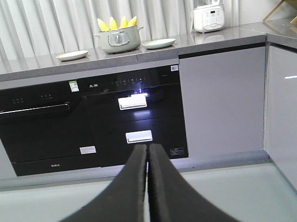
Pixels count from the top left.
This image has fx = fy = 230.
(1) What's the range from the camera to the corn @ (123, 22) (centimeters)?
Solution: 147.2 cm
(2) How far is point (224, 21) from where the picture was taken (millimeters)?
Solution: 1580 mm
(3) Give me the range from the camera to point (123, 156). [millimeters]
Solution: 1524 mm
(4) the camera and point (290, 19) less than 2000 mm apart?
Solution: yes
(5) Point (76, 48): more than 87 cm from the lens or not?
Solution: yes
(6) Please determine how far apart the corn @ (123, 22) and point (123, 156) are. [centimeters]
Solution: 86.7 cm
